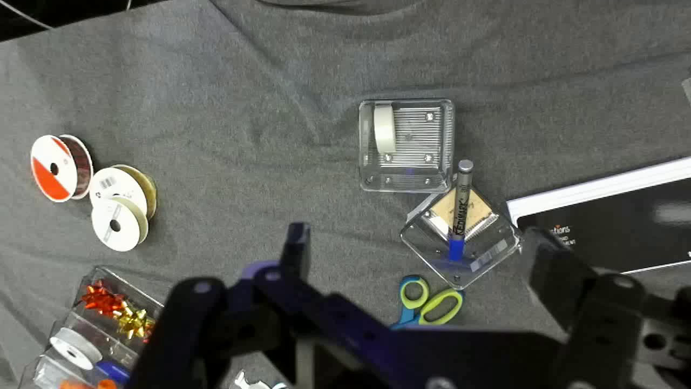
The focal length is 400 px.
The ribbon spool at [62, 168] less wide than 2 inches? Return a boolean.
False
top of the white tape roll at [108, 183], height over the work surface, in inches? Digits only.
0.8
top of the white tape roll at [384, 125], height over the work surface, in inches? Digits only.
1.4
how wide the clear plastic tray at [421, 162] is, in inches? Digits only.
4.6
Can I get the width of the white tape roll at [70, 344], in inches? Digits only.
1.9
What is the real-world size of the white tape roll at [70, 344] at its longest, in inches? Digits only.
3.1
